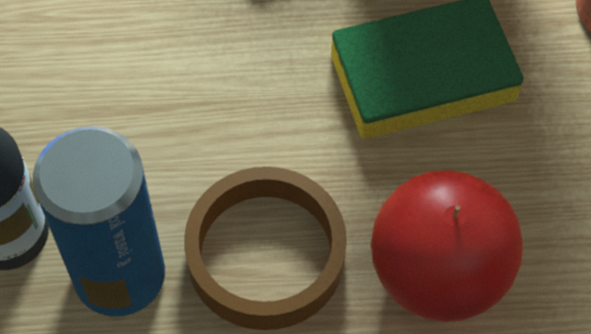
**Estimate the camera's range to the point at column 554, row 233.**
Approximately 71.0 cm

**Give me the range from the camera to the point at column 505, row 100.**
Approximately 74.6 cm

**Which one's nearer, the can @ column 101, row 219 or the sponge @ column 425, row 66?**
The can

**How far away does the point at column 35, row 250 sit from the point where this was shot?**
Approximately 69.5 cm

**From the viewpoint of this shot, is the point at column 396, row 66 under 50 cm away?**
No

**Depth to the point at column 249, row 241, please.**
Approximately 70.6 cm

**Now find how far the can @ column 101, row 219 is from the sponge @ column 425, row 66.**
Approximately 25.3 cm

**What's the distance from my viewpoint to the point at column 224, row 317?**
Approximately 68.0 cm

